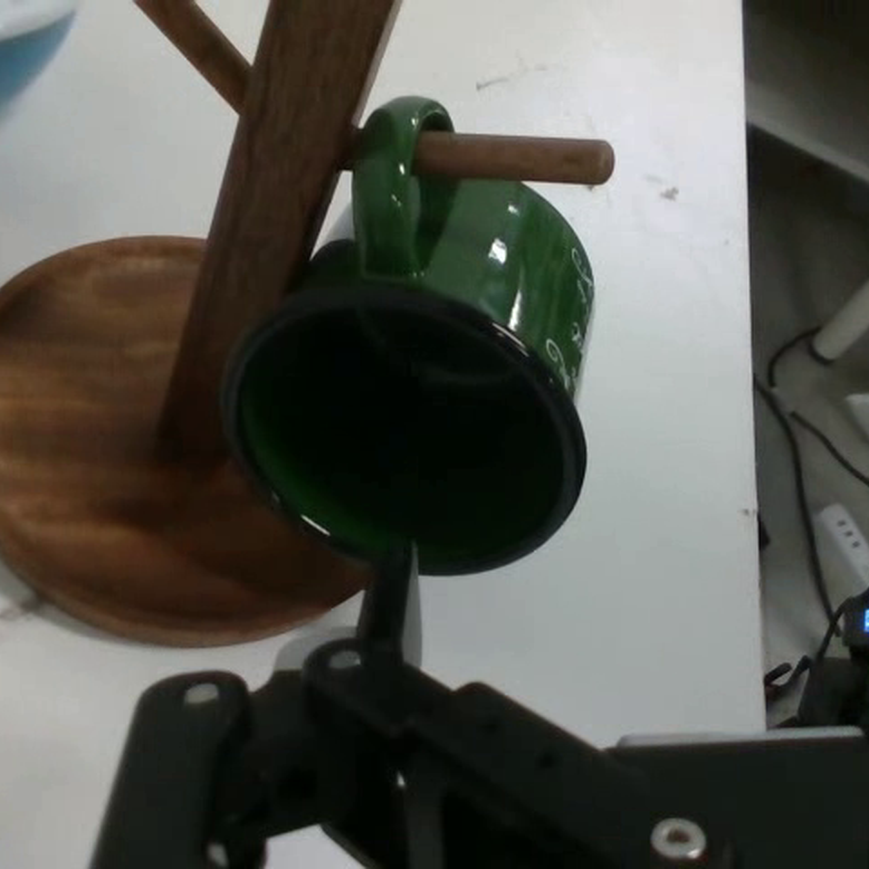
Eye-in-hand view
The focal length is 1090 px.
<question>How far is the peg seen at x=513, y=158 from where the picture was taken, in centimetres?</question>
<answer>Close to 24.9 cm.</answer>
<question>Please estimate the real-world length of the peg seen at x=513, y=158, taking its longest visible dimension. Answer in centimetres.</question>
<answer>Somewhere around 4.5 cm.</answer>
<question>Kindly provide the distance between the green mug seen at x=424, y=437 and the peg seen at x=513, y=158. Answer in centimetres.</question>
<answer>The distance is about 11.5 cm.</answer>
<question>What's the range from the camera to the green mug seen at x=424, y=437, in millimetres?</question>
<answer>I'd estimate 341 mm.</answer>
